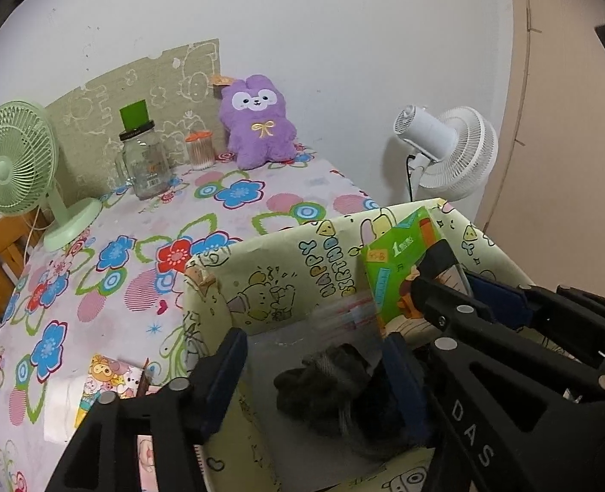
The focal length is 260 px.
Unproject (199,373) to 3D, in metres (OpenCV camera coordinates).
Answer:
(-0.035, 0.041, 0.075)

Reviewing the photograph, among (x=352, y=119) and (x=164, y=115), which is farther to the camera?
(x=352, y=119)

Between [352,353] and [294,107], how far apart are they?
599 millimetres

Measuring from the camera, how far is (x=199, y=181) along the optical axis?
466 mm

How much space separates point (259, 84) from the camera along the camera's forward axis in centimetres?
48.4

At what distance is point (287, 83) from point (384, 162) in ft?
1.309

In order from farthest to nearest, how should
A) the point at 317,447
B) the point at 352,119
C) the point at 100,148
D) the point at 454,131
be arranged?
the point at 352,119
the point at 454,131
the point at 100,148
the point at 317,447

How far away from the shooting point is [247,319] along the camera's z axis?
7.39 inches

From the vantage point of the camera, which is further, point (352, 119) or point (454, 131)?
point (352, 119)

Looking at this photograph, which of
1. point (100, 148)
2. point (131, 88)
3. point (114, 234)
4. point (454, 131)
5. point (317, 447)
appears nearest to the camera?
point (317, 447)

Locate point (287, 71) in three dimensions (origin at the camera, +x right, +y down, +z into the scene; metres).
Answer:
(-0.039, -0.414, 0.523)

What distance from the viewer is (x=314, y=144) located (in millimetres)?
666

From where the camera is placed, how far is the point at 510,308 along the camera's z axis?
0.092m

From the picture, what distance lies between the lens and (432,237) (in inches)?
5.32

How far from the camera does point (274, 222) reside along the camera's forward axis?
34.3cm

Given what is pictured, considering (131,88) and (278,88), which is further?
(278,88)

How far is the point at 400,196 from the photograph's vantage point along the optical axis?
893mm

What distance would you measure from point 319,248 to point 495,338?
0.123 m

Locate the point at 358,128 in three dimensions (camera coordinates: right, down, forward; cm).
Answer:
(15.5, -33.3, 68.0)

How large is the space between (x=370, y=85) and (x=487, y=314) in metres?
0.713

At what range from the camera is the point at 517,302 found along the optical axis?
0.288 feet

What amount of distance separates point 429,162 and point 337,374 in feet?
2.142

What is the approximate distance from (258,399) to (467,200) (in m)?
1.200
